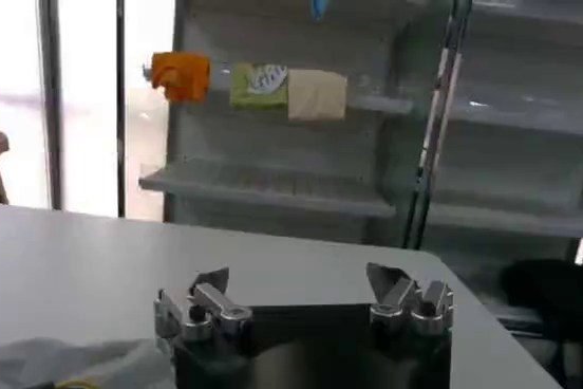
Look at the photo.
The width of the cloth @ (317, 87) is 7.3 inches.
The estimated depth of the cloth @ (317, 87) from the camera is 44.7 inches.
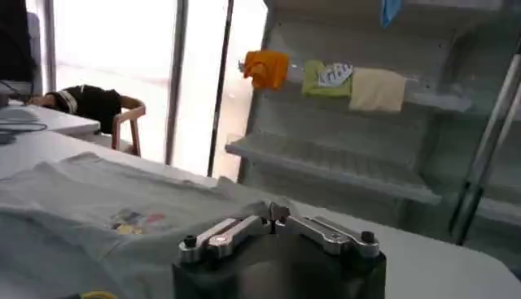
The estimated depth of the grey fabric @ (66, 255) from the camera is 13.5 inches.
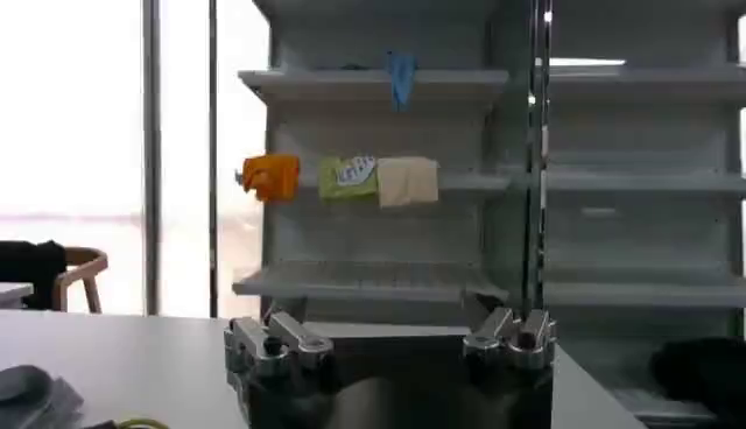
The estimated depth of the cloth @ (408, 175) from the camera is 48.5 inches.
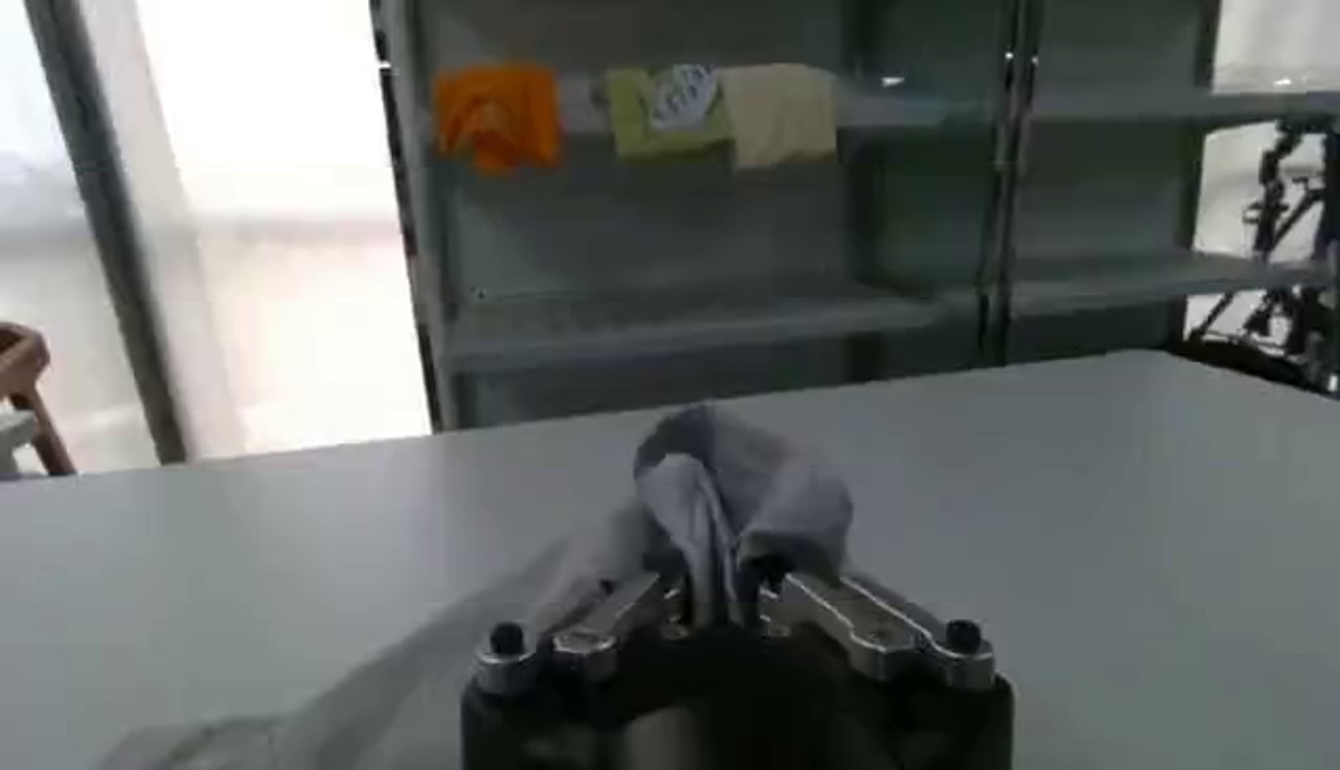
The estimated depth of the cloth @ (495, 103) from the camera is 39.9 inches.
